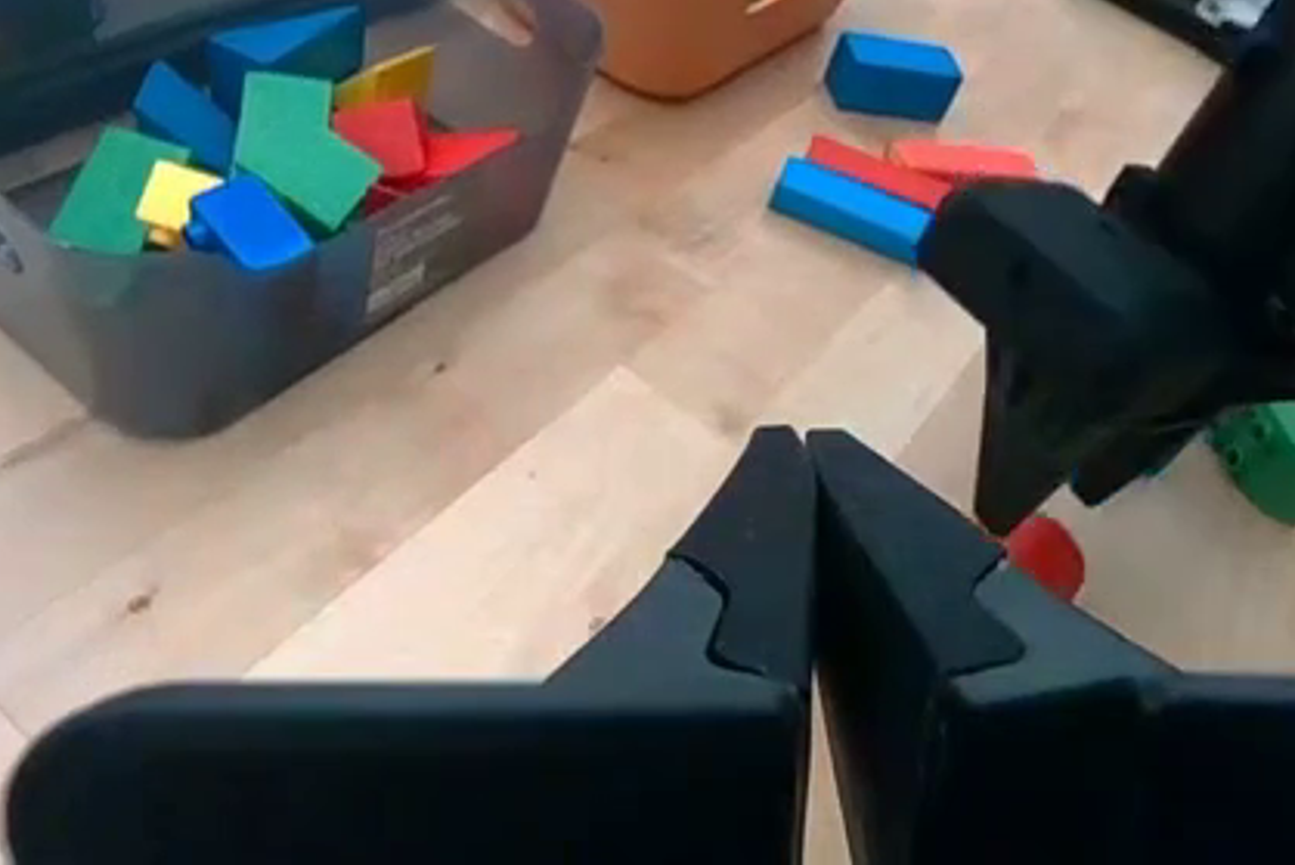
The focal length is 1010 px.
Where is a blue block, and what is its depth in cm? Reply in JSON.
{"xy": [890, 75], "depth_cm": 50.3}
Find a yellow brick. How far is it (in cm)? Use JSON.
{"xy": [175, 181], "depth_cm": 30.3}
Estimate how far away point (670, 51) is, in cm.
44.7
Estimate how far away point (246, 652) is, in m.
0.254
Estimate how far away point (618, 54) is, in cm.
45.4
